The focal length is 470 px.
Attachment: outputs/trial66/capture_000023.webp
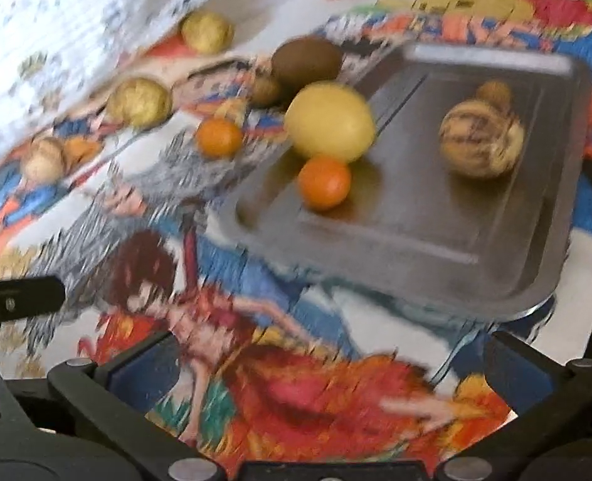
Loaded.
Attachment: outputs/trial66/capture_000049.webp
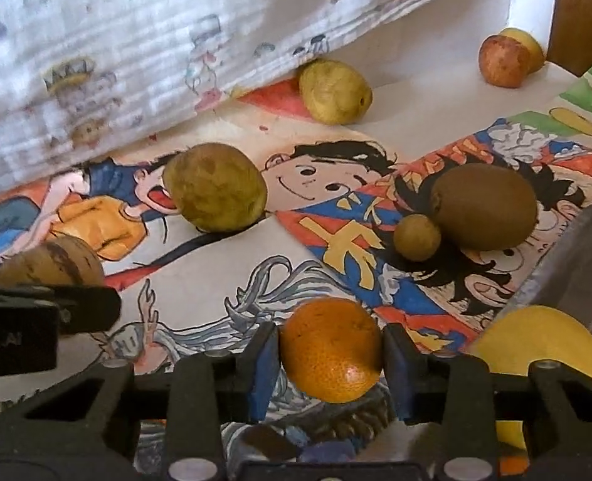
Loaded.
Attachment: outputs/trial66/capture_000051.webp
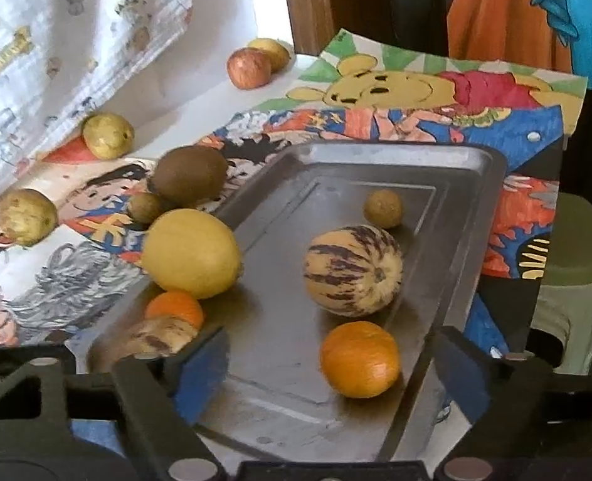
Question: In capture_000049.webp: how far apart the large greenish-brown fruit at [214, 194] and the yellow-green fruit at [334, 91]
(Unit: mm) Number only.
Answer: 172

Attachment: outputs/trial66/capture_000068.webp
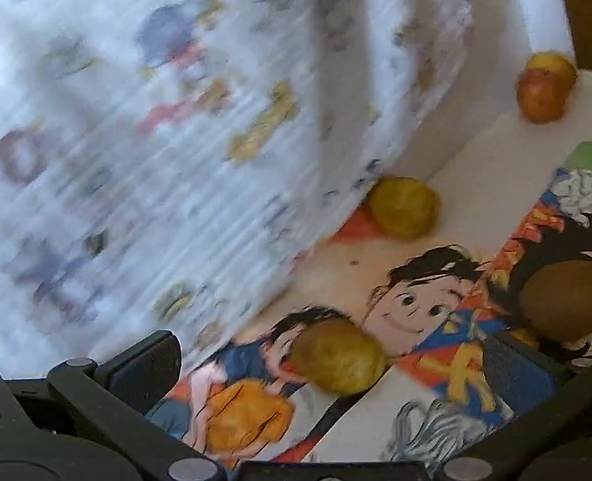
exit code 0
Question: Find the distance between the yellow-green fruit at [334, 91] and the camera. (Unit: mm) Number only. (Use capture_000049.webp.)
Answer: 374

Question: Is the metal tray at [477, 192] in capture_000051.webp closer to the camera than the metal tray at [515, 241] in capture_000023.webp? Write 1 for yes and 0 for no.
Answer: 0

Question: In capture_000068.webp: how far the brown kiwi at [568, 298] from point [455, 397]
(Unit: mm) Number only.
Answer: 95

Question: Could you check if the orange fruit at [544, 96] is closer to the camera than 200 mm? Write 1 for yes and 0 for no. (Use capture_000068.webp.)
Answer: 0

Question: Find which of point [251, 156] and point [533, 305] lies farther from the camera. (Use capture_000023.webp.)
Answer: point [251, 156]

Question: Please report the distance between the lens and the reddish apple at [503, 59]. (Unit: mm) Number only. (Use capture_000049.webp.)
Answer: 456

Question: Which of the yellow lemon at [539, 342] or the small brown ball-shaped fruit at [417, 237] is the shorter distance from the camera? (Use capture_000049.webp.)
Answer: yellow lemon

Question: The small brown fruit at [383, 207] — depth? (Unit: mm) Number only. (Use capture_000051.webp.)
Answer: 303

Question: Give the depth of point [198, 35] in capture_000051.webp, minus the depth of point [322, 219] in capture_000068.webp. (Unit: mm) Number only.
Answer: 230

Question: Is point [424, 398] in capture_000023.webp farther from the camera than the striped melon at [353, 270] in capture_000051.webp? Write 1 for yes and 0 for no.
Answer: 0

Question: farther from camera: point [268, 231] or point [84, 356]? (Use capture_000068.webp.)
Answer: point [268, 231]

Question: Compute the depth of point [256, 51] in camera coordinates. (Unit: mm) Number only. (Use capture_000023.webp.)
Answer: 525

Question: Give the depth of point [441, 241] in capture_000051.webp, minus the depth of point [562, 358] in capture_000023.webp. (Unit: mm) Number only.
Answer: 111

